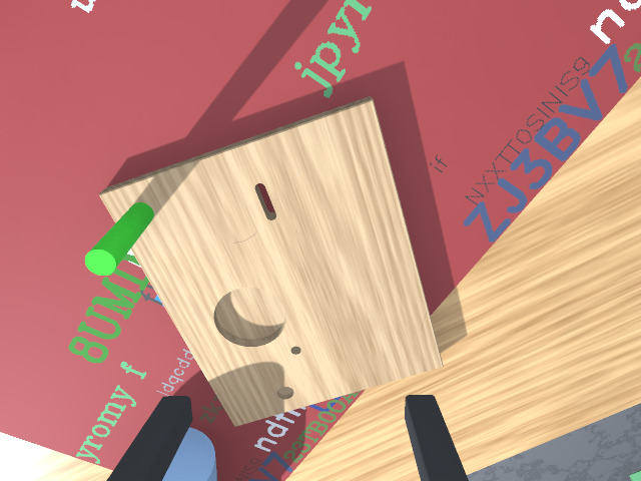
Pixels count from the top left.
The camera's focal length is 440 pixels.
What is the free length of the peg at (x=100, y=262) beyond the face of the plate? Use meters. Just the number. 0.041
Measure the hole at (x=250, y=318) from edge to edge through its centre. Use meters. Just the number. 0.032
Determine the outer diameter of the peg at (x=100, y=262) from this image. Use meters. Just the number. 0.009
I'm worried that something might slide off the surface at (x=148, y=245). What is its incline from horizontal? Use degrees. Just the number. 0
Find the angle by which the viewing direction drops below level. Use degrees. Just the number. 64
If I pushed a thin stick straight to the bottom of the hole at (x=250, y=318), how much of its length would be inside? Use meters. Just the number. 0.006
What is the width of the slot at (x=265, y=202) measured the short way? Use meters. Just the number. 0.004
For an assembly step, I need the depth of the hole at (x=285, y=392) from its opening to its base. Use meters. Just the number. 0.003
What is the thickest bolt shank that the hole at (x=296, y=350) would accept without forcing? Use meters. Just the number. 0.005
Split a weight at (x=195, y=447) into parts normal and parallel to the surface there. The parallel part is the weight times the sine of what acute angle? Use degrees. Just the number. 90
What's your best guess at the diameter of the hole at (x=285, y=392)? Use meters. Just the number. 0.008
